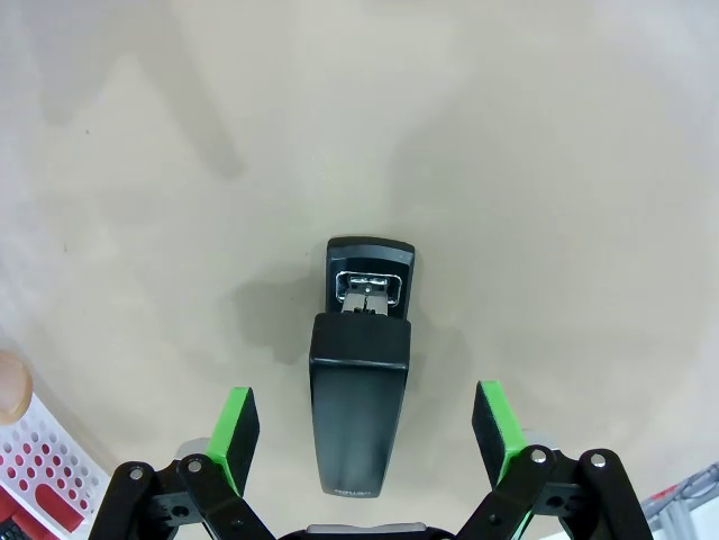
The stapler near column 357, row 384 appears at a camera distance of 11 cm.
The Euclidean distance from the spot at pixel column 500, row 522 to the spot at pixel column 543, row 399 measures 13 cm.
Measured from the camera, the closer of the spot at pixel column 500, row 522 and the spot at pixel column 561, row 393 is the spot at pixel column 500, row 522.
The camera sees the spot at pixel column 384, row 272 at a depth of 15 cm.
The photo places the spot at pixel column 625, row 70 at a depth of 11 cm.
